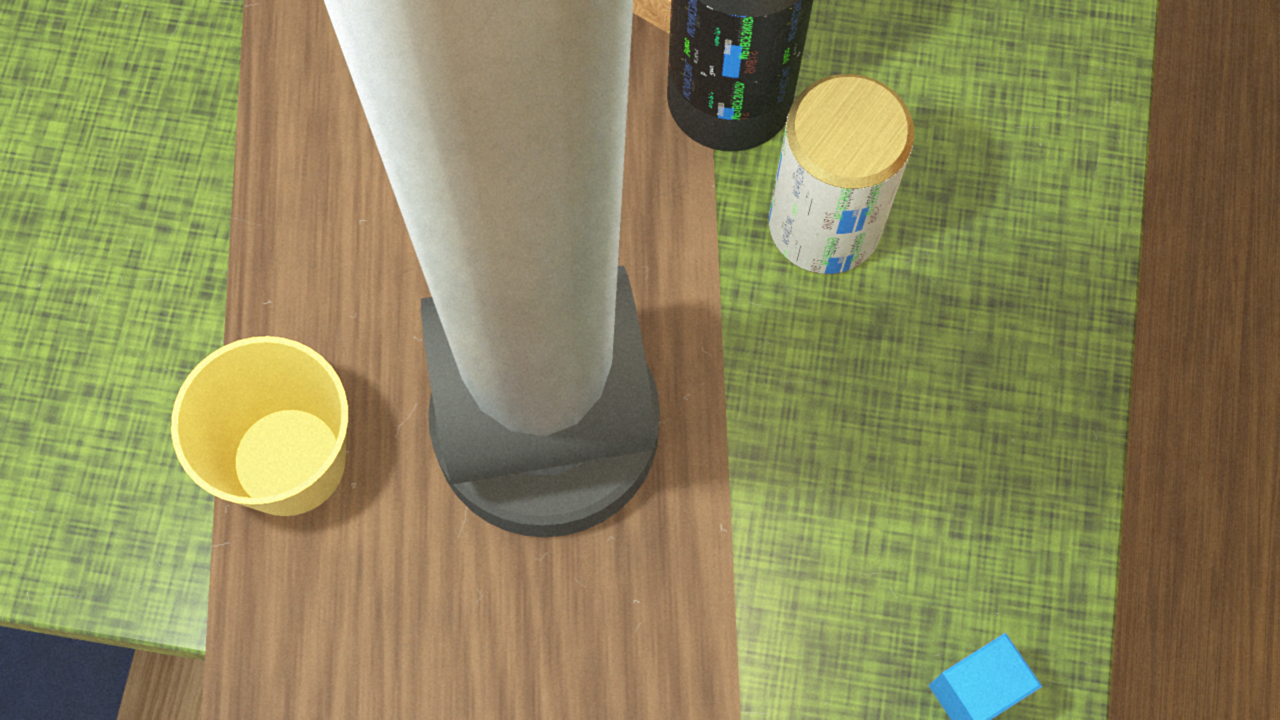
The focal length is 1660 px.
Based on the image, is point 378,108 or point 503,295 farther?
point 503,295

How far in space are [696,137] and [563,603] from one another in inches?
11.25

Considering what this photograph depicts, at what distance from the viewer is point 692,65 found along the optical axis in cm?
90.6

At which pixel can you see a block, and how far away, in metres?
[985,682], 0.835 metres

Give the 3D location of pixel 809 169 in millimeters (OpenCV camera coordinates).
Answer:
(87, -97, 848)

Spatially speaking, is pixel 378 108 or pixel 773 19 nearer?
pixel 378 108

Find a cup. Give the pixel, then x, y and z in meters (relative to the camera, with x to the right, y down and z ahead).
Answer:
[263, 426], at (-0.208, 0.037, 0.918)

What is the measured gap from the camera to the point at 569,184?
0.452m

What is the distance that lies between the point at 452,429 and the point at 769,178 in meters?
0.287

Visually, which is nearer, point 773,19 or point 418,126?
point 418,126

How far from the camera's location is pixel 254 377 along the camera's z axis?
0.885 m

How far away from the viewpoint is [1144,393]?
171.9cm

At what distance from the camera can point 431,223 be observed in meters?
0.488

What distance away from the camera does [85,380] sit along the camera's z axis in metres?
0.933

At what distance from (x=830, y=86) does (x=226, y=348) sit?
13.39 inches

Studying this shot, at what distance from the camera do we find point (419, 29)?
0.340 meters

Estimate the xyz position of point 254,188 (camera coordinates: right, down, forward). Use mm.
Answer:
(-225, -100, 971)

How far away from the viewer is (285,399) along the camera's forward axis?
0.910 metres

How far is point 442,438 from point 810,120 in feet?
0.822
